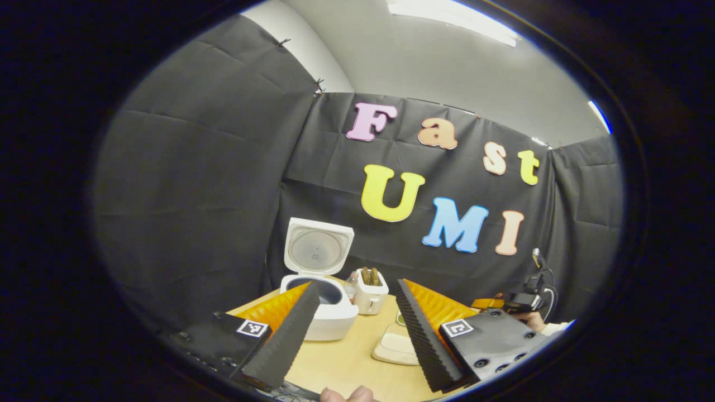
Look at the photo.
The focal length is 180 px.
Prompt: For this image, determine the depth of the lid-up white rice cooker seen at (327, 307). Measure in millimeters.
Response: Estimated at 470 mm.

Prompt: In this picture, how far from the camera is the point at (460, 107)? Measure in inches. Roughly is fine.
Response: That's 93 in.

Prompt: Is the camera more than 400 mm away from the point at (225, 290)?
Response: yes

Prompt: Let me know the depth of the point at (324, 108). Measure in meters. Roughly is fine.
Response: Its depth is about 1.19 m.

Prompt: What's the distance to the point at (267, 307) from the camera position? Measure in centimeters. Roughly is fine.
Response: I'd estimate 9 cm.

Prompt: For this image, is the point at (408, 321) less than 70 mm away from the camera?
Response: no

